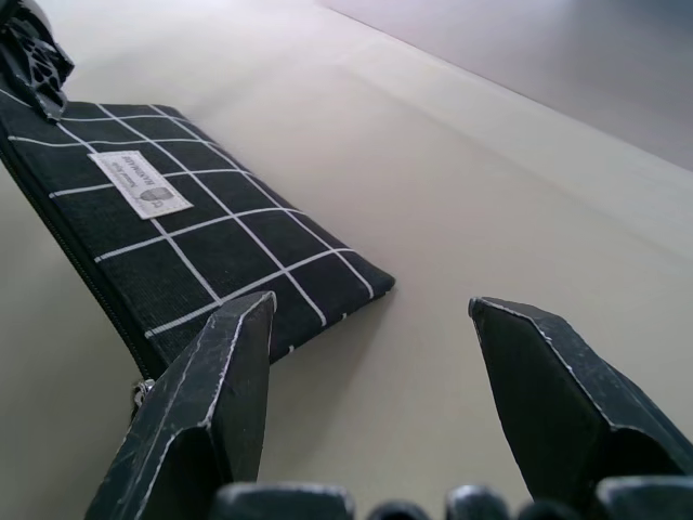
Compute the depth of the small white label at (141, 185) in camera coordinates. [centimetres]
Depth: 20.0 centimetres.
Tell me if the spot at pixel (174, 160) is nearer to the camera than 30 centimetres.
Yes
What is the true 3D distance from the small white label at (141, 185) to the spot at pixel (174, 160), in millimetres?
Close to 37 millimetres.
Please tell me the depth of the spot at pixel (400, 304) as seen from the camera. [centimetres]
Approximately 20.8 centimetres.
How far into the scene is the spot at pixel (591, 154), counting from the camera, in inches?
Estimated at 9.5 inches.
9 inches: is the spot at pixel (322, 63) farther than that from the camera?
Yes
